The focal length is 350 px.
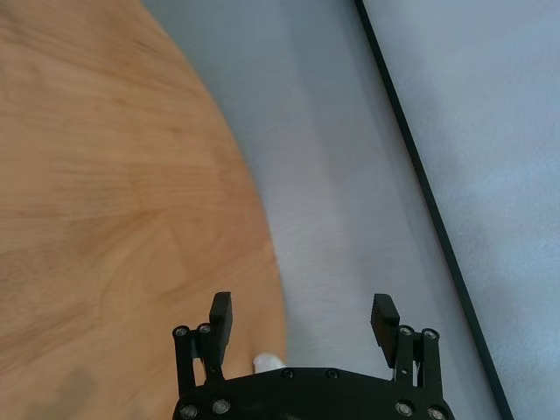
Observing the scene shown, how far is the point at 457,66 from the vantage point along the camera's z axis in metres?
0.472

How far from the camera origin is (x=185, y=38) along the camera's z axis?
2.304ft

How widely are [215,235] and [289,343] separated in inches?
9.08

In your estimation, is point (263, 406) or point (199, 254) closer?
point (263, 406)

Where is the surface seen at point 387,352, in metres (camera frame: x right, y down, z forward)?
(0.044, 0.058, 0.141)

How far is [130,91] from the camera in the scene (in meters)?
0.350

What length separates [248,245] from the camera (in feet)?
1.594

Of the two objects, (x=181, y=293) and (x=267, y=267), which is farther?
(x=267, y=267)

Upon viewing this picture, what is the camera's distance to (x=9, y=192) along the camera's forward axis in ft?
0.686

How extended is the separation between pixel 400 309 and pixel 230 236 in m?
0.254

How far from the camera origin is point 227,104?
0.643 m

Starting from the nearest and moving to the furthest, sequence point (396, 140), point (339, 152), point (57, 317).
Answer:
point (57, 317) < point (396, 140) < point (339, 152)

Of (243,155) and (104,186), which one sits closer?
(104,186)

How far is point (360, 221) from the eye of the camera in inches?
20.25

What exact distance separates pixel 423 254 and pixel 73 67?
452 mm

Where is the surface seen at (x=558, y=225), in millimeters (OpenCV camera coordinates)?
(329, 16, 403)

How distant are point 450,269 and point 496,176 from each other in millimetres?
133

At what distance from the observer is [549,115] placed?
42.3cm

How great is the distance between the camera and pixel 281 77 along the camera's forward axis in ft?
1.981

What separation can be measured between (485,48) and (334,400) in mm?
520

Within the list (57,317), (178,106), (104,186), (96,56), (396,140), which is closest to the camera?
(57,317)

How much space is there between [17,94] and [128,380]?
214mm

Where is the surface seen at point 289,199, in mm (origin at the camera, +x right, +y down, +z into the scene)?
(15, -20, 567)
